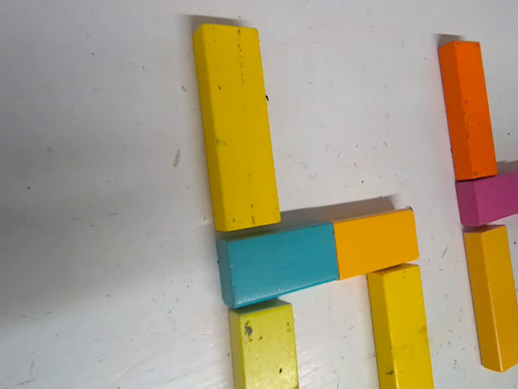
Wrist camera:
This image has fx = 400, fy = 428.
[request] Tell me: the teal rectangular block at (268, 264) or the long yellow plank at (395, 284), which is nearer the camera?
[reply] the teal rectangular block
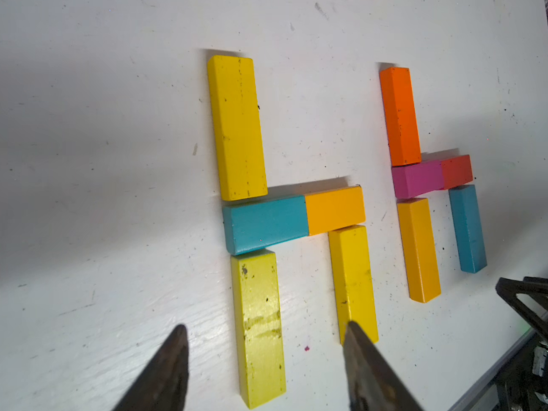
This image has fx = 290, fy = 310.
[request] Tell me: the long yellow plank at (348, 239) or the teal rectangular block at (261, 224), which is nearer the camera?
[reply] the teal rectangular block
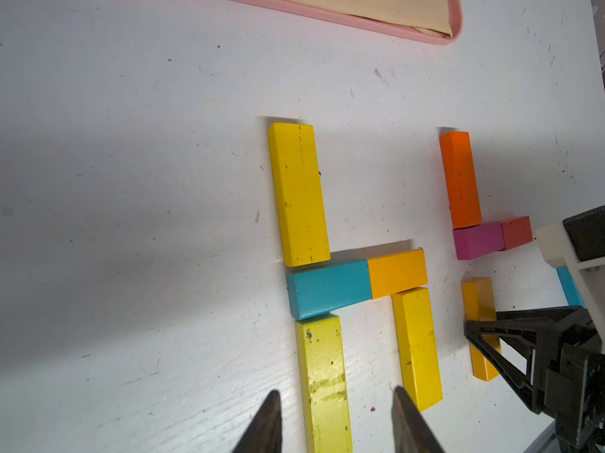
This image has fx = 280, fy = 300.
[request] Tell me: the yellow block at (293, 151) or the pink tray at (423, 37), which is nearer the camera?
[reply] the yellow block
